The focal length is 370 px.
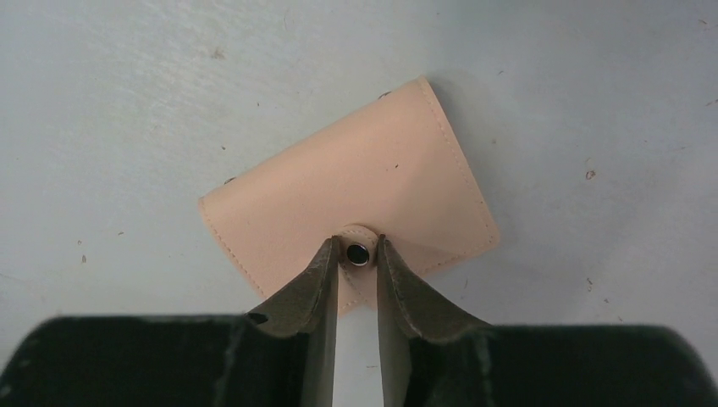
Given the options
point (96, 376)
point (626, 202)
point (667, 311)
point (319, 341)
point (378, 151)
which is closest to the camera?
point (96, 376)

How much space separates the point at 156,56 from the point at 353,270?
11.4 centimetres

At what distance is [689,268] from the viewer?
176 mm

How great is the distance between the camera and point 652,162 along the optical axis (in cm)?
15.6

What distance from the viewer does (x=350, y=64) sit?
0.459 ft

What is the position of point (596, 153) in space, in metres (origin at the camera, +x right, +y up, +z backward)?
(0.100, 0.021, -0.154)

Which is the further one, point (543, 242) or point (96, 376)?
point (543, 242)

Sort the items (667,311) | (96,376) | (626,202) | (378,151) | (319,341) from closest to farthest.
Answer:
1. (96,376)
2. (319,341)
3. (378,151)
4. (626,202)
5. (667,311)

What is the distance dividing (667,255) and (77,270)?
0.284 m

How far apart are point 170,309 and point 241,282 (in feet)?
0.136

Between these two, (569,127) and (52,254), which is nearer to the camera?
(569,127)

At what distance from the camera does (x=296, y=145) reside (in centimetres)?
14.6

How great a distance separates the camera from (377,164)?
0.447 ft

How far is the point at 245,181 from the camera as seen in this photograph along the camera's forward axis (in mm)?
145

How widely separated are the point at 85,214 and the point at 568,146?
0.214 m

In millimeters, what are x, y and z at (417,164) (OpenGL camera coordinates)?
(21, 14, -136)

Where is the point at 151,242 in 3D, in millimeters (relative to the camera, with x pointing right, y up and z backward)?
(-98, -18, -169)

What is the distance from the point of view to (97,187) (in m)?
0.158

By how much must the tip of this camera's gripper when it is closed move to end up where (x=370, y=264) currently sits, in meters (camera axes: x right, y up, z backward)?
(0.005, -0.008, -0.001)

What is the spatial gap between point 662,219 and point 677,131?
0.133 feet

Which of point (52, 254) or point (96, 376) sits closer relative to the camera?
point (96, 376)

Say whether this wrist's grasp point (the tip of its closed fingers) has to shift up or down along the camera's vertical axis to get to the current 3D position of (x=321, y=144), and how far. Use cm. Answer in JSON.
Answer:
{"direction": "up", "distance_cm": 3.9}

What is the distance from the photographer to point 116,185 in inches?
6.21

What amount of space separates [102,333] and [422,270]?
0.133 m

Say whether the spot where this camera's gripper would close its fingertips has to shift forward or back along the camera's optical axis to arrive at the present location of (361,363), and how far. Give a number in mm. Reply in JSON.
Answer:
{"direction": "forward", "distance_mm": 48}

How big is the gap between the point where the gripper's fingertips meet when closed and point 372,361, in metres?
0.084

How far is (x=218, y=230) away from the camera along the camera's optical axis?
0.148 meters
